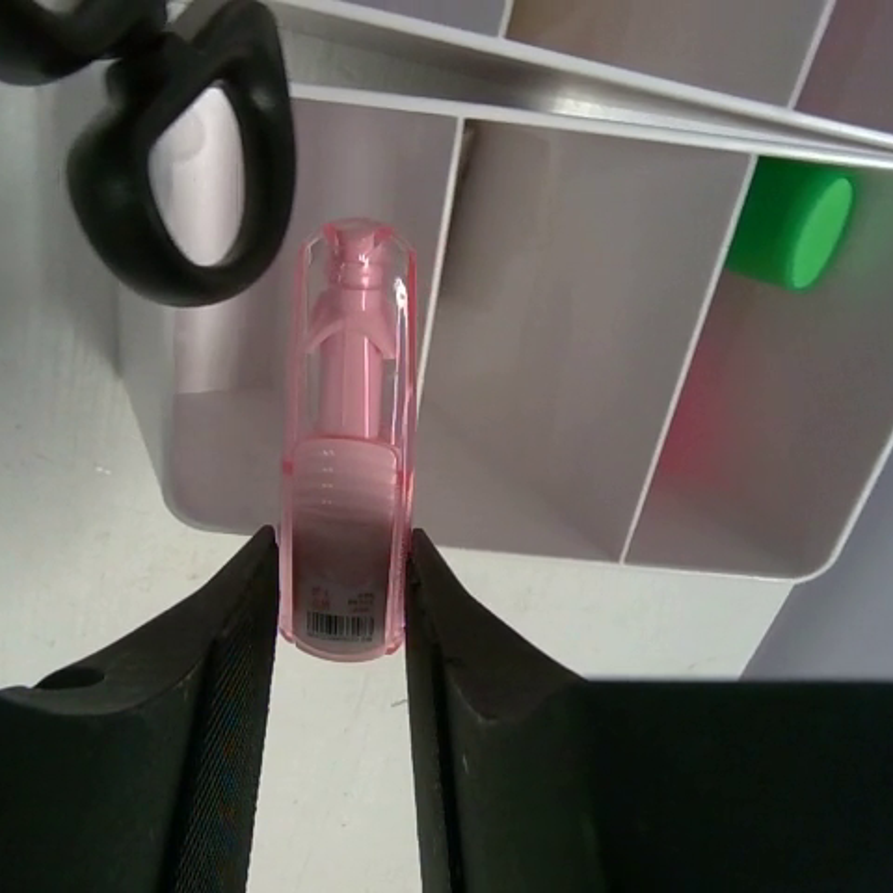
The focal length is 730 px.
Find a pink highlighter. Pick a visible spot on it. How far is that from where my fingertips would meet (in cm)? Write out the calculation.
Where the fingertips would meet: at (341, 538), depth ~ 14.9 cm
Pink highlighter: at (348, 389), depth ~ 13.2 cm
Ahead = object depth - fingertip depth = 13.2 - 14.9 = -1.7 cm
Right of the fingertips ~ 0.2 cm
Down from the fingertips ~ -2.9 cm
Distance = sqrt(ahead**2 + right**2 + down**2) = sqrt((-1.7)**2 + 0.2**2 + (-2.9)**2) = 3.4 cm
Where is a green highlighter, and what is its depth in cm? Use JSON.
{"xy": [795, 213], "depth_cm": 15.6}
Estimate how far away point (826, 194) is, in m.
0.153
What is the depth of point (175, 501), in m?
0.164
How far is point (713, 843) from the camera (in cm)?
2.9
